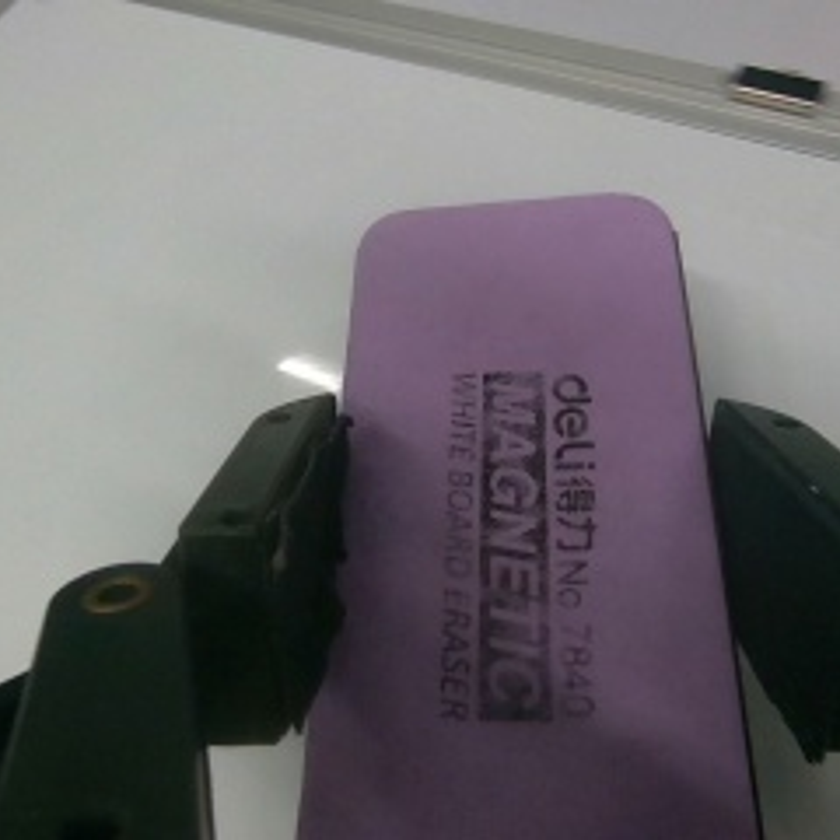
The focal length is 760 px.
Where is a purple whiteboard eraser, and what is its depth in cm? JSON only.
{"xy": [526, 715], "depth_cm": 7.7}
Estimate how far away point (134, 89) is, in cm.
19.3
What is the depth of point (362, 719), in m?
0.080
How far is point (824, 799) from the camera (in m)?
0.100
